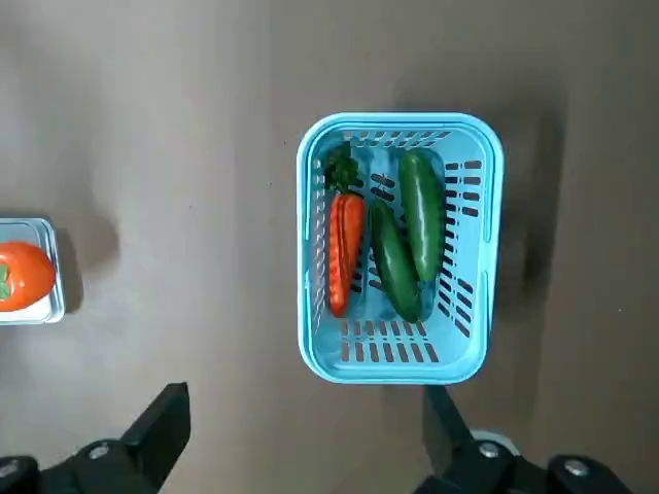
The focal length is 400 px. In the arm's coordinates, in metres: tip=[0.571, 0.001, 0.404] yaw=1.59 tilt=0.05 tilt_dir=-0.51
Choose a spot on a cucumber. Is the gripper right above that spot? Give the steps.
Cucumber: at (394, 265)
Going straight down, the gripper lands at: (331, 247)
Gap right in the picture ~ 0.079 m
Gap up in the picture ~ -0.018 m
Picture right, in the arm's axes = (cos(yaw), sin(yaw)) = (cos(1.59), sin(1.59)) = (-0.019, 1.000)
Picture up, in the arm's axes = (-sin(yaw), cos(yaw)) = (-1.000, -0.019)
Move = gap right * picture right + gap up * picture up = 0.079 * (-0.019, 1.000) + (-0.018) * (-1.000, -0.019) = (0.016, 0.079) m
New position = tip + move = (0.571, 0.001) + (0.016, 0.079) = (0.587, 0.080) m
Length of the move = sqrt(0.016**2 + 0.079**2) = 0.081 m
Lined up (within 0.02 m)? 0.081 >= 0.02, so no
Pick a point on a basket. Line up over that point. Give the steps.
Basket: at (374, 347)
Going straight down, the gripper lands at: (331, 247)
Gap right in the picture ~ 0.052 m
Gap up in the picture ~ -0.113 m
Picture right, in the arm's axes = (cos(yaw), sin(yaw)) = (cos(1.59), sin(1.59)) = (-0.019, 1.000)
Picture up, in the arm's axes = (-sin(yaw), cos(yaw)) = (-1.000, -0.019)
Move = gap right * picture right + gap up * picture up = 0.052 * (-0.019, 1.000) + (-0.113) * (-1.000, -0.019) = (0.112, 0.054) m
New position = tip + move = (0.571, 0.001) + (0.112, 0.054) = (0.683, 0.055) m
Length of the move = sqrt(0.112**2 + 0.054**2) = 0.124 m
Lined up already (within 0.02 m)? 0.124 >= 0.02, so no
